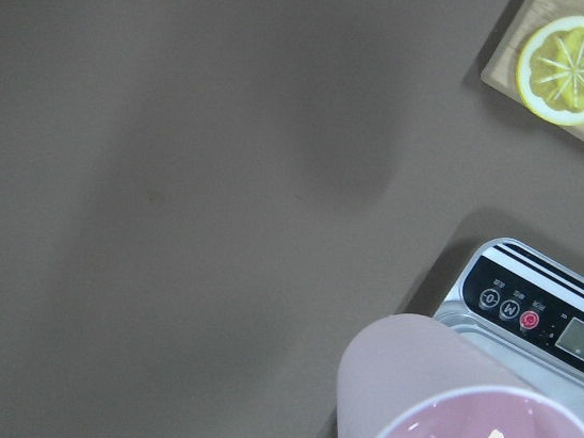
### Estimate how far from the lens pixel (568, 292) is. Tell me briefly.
Pixel (568, 292) has a depth from the camera of 0.293 m.

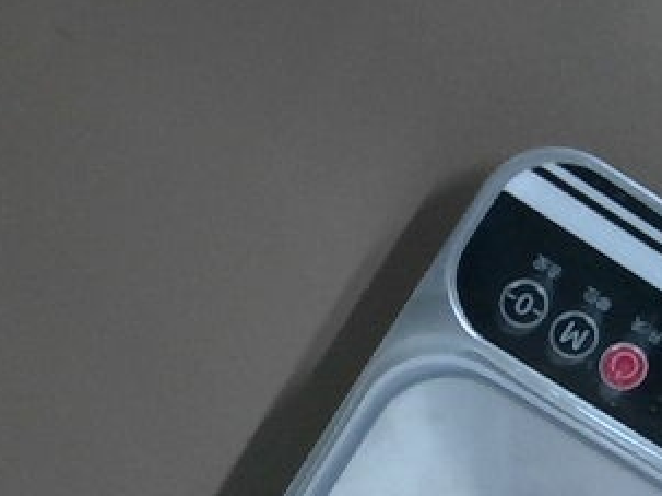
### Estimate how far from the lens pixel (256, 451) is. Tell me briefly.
Pixel (256, 451) has a depth from the camera of 0.270 m.

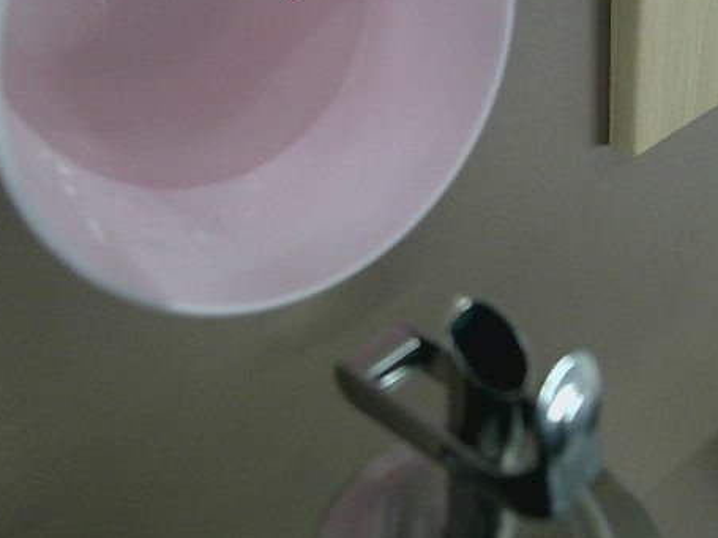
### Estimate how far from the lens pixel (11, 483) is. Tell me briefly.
Pixel (11, 483) has a depth from the camera of 0.258 m.

